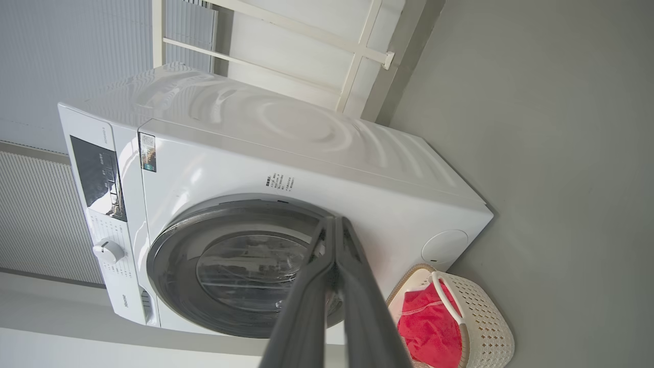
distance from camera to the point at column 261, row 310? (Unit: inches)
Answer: Roughly 24.9in from the viewpoint.
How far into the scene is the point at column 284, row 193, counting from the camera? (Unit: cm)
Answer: Maybe 43.3cm.
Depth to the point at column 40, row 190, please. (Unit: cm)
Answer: 123.3cm, roughly.
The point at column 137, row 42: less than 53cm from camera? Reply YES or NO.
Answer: NO.
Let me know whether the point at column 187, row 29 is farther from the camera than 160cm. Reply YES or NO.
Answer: NO.
